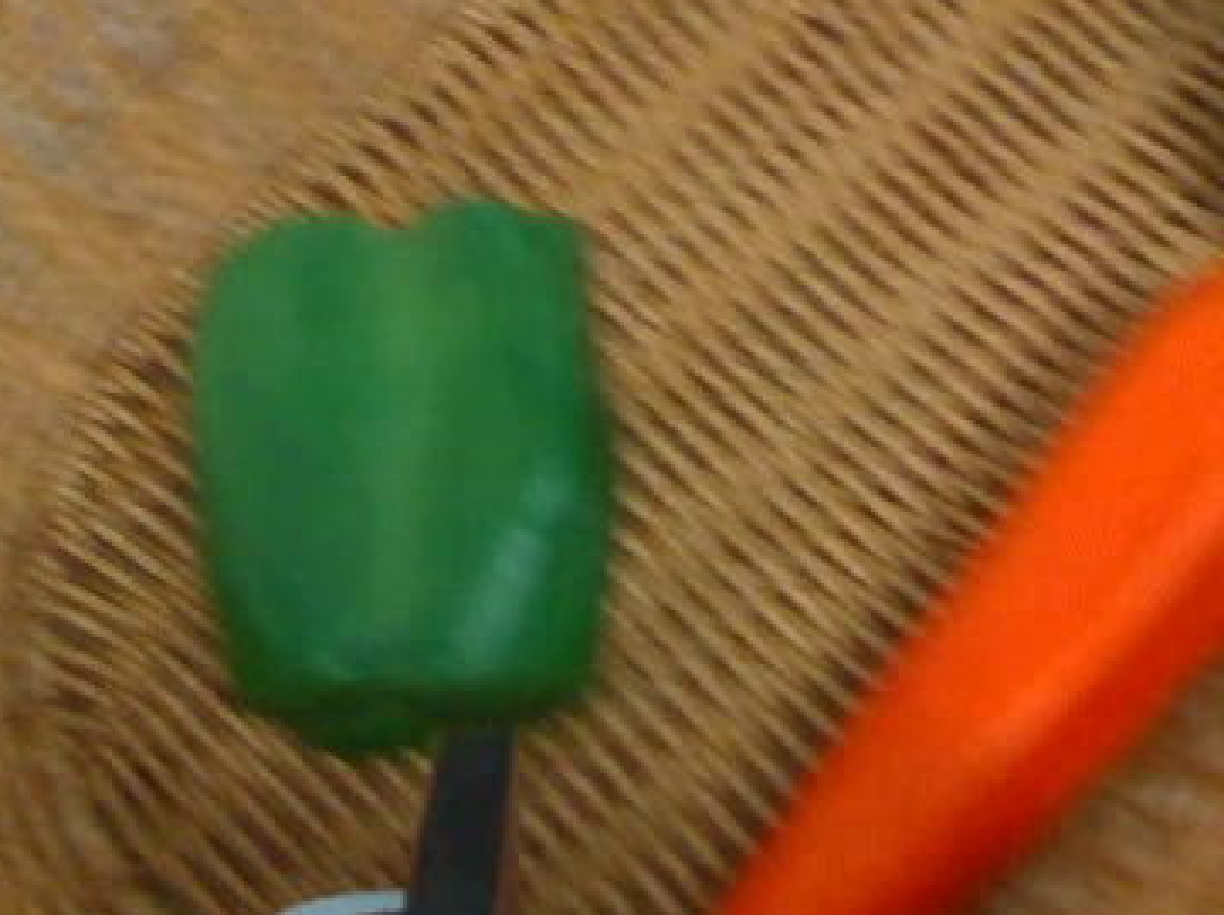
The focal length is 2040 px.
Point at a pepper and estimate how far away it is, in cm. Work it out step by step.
Pixel: (398, 469)
Opposite edges: (378, 229), (431, 742)
Span in the image = sqrt((431 - 378)^2 + (742 - 229)^2) = 516 px
Physical span: about 7.6 cm
Depth = focal length * physical span / span in the image = 2040 * 7.6 / 516 = 30.0 cm
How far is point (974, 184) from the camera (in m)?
0.37
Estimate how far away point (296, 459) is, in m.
0.29
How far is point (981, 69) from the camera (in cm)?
37.0
